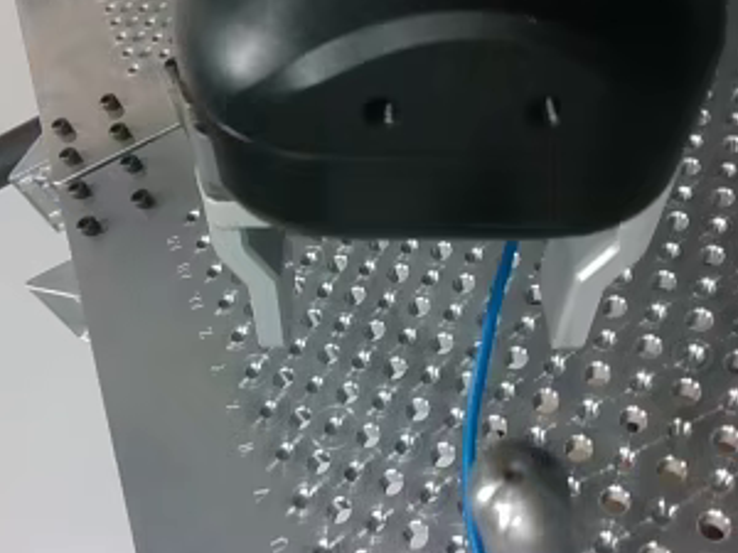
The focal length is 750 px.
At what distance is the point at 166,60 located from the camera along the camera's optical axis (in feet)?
1.40

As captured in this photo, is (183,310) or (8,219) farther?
(8,219)

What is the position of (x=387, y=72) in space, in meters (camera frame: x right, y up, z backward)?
(0.002, 0.021, -0.076)

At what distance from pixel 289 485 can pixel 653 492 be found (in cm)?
12.1

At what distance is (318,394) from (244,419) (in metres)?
0.03

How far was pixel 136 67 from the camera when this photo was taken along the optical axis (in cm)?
44.9

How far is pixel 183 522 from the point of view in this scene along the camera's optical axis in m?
0.26

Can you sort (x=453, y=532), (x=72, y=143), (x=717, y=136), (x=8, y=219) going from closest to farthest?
(x=453, y=532), (x=717, y=136), (x=72, y=143), (x=8, y=219)

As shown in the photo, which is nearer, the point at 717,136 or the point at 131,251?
the point at 717,136

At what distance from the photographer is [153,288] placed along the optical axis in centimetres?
33.7

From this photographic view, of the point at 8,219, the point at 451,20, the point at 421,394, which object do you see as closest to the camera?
the point at 451,20

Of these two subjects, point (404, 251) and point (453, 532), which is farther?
point (404, 251)

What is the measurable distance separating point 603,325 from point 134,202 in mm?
231

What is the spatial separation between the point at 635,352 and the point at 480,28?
0.21 meters

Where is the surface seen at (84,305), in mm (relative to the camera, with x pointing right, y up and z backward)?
(-130, -14, -342)

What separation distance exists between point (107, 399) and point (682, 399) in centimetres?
22.0

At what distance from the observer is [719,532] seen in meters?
0.22

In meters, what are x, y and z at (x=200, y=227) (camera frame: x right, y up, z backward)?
(-0.080, 0.023, -0.354)

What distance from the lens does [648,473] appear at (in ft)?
0.77

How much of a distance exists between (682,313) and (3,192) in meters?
0.41

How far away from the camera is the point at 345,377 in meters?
0.28

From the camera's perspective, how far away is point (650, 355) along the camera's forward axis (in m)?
0.26

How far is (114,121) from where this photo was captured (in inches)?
16.61
